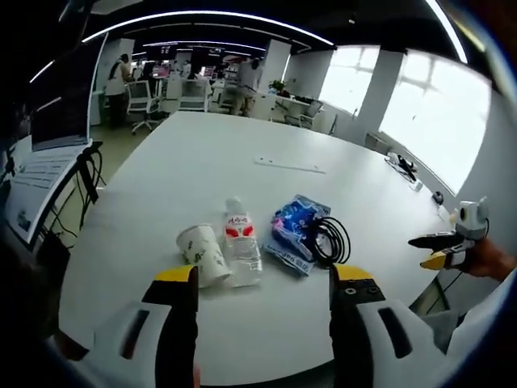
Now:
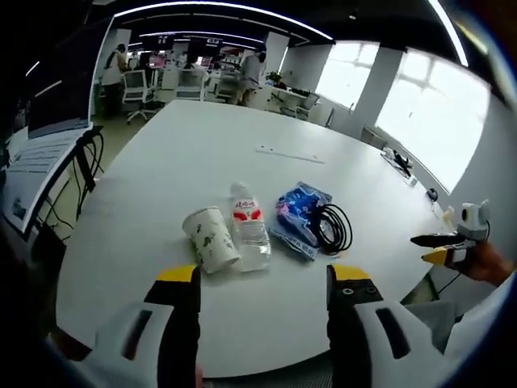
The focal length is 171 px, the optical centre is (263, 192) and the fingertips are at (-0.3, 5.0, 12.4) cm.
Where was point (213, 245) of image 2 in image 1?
[204, 261]
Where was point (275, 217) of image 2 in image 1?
[269, 232]
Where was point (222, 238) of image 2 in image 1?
[212, 254]
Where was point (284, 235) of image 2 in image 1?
[278, 251]
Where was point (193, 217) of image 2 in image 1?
[185, 234]
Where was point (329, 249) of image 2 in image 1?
[325, 263]
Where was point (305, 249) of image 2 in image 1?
[299, 264]
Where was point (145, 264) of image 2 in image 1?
[142, 276]
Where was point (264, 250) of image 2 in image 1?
[255, 266]
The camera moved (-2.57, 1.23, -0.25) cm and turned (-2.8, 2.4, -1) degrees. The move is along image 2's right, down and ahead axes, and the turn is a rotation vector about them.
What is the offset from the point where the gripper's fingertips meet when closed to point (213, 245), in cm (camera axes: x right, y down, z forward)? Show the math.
In image 1: (204, 261)
Lens distortion: too large to triangulate
Depth ≈ 21.3 cm
Right of the camera ≈ -6.7 cm
Down from the camera ≈ 7.0 cm
From the fingertips = (right, down, depth) − fingertips = (-6.7, 7.0, 21.3) − (-0.3, 5.0, 12.4) = (-6.4, 2.0, 8.9) cm
Between the fingers? no
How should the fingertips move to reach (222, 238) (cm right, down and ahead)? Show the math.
In image 1: (212, 254)
Lens distortion: too large to triangulate
Depth ≈ 22.2 cm
Right of the camera ≈ -5.6 cm
Down from the camera ≈ 6.2 cm
From the fingertips = (right, down, depth) − fingertips = (-5.6, 6.2, 22.2) − (-0.3, 5.0, 12.4) = (-5.3, 1.2, 9.8) cm
Between the fingers? no
